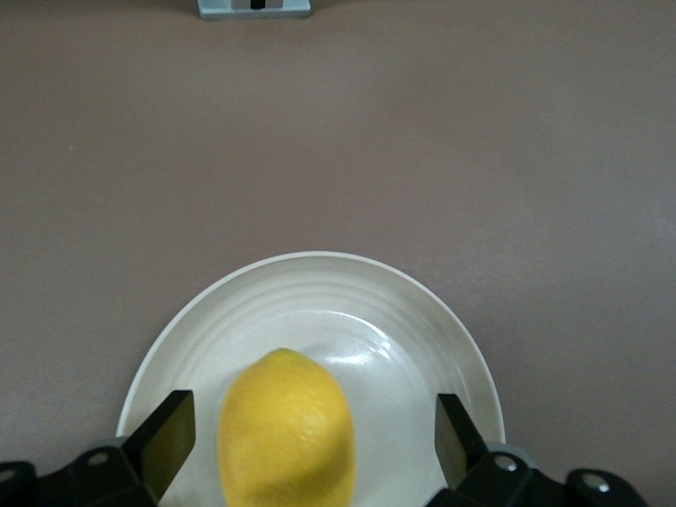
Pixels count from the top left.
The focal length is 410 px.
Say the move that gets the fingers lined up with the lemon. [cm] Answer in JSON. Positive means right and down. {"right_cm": -1.2, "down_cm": 0.6}
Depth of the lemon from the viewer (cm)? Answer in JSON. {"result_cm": 16.4}
